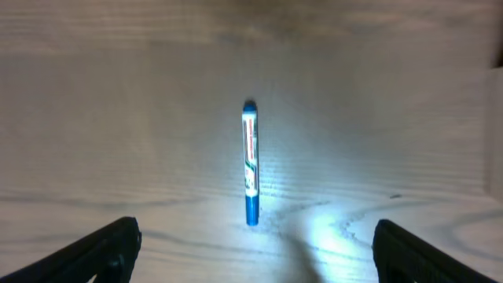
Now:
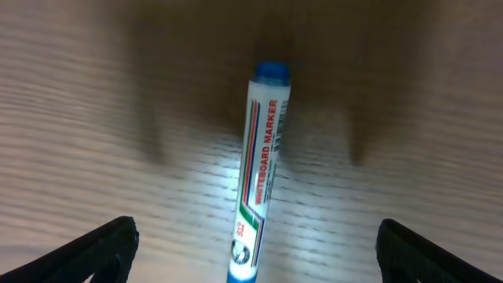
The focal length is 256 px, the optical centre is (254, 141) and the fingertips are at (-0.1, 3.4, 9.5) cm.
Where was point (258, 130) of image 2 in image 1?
[247, 130]
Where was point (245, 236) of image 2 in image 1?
[249, 174]
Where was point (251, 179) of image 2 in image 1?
[247, 150]
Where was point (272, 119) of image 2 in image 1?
[251, 125]
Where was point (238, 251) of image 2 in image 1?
[248, 183]
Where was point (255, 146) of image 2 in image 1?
[247, 136]
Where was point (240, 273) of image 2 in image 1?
[250, 193]
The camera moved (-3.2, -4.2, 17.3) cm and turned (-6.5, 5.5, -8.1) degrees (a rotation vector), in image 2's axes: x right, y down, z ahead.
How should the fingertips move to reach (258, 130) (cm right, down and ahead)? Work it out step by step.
In image 1: (247, 130)
Lens distortion: small
Without the rotation = (247, 130) rotated by (6.5, -5.5, 8.1) degrees = (226, 98)
Shift in x = 226 − 258 = -32 px
Pixels from centre = 226 − 254 = -28 px
Depth = (focal length × move right − pixels from centre × move ahead) / shift = (256 × (-3.2) − (-28) × 17.3) / (-32) = (-819.2 − (-484.4)) / (-32) = -334.8 / (-32) = 10.5 cm
Right of the camera = (x − centre x) × depth / focal length = (258 − 254) × 10.5 / 256 = 0.2 cm
Down from the camera = (y − centre y) × depth / focal length = (130 − 141) × 10.5 / 256 = -0.5 cm
From the fingertips = (right, down, depth) − fingertips = (0.2, -0.5, 10.5) − (-0.1, 3.4, 9.5) = (0.3, -3.9, 1.0) cm
If I closed now, would that point be between the fingertips? no
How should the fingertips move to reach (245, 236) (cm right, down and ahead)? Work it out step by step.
In image 1: (249, 174)
Lens distortion: small
Without the rotation = (249, 174) rotated by (6.5, -5.5, 8.1) degrees = (222, 142)
Shift in y = 142 − 236 = -94 px
Pixels from centre = 142 − 141 = 1 px
Depth = (focal length × move down − pixels from centre × move ahead) / shift = (256 × (-4.2) − 1 × 17.3) / (-94) = (-1075.2 − 17.3) / (-94) = -1092.5 / (-94) = 11.6 cm
Right of the camera = (x − centre x) × depth / focal length = (245 − 254) × 11.6 / 256 = -0.4 cm
Down from the camera = (y − centre y) × depth / focal length = (236 − 141) × 11.6 / 256 = 4.3 cm
From the fingertips = (right, down, depth) − fingertips = (-0.4, 4.3, 11.6) − (-0.1, 3.4, 9.5) = (-0.3, 0.9, 2.1) cm
If I closed now, would that point be between the fingertips? no
